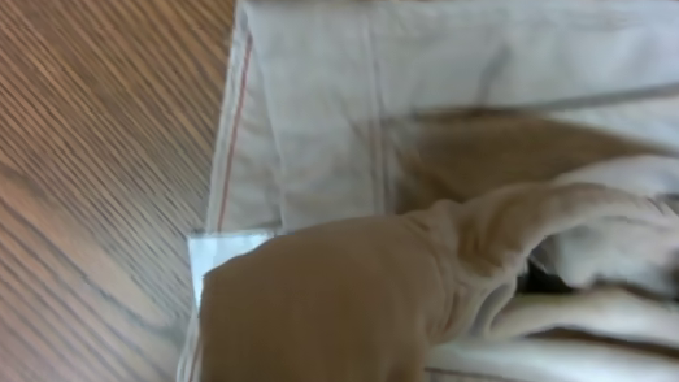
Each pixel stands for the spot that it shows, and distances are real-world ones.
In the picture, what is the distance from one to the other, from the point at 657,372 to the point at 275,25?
0.202 m

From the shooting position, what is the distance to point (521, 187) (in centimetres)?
15.7

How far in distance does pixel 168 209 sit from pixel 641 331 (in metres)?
0.197

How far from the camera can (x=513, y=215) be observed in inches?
5.92

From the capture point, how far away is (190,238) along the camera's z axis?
0.174 meters

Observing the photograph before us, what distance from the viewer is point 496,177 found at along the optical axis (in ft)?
0.535

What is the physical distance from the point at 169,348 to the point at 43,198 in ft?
0.274

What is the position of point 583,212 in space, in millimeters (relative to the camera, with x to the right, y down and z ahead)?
(91, 8, 157)

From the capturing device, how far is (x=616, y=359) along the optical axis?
0.170 meters

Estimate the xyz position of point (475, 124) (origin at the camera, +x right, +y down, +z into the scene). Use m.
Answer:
(0.052, -0.026, 0.160)

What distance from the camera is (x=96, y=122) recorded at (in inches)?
6.50

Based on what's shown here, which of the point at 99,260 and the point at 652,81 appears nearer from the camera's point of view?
the point at 652,81

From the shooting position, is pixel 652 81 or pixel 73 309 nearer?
pixel 652 81

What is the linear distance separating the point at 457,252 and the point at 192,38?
0.125 meters

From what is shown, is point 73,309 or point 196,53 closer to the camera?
point 196,53

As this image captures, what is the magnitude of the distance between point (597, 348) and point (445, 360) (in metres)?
0.066

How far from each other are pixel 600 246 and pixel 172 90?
0.580 feet

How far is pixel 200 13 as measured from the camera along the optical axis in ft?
0.505

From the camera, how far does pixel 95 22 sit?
0.513 feet

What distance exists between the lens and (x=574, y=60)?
15.1 centimetres

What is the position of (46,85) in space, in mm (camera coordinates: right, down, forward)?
(-115, -42, 163)
